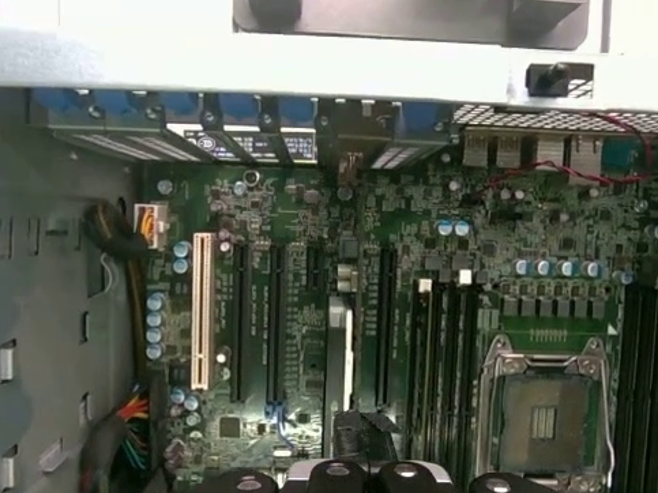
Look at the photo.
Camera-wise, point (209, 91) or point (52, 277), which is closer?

point (209, 91)

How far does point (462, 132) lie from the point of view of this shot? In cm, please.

28.3

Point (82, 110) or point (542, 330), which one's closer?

point (82, 110)

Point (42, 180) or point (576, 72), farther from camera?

point (42, 180)

